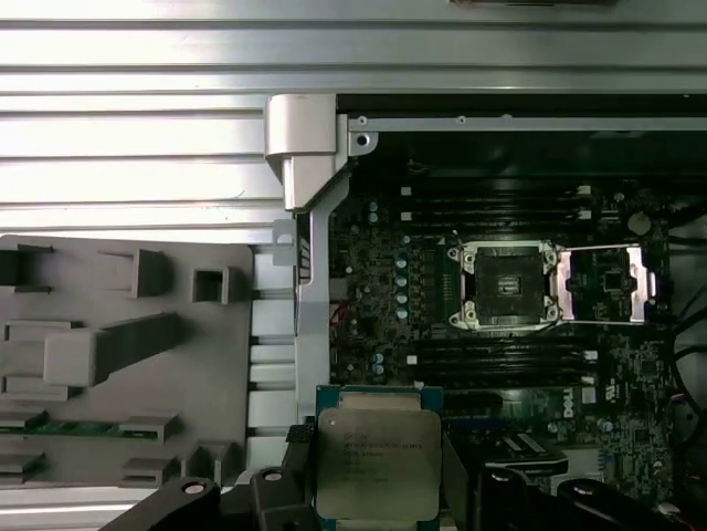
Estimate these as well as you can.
distance from camera to the socket near [506, 287] (centimeters)	37
the cpu near [377, 466] depth value (centimeters)	15
larger camera distance point [240, 509] or point [569, 210]	point [569, 210]
depth at point [348, 428] (centimeters)	15
closer one (point [689, 95], point [190, 349])	point [689, 95]
distance camera to point [632, 34] (centimeters)	40
point [640, 373] camera range (centimeters)	37
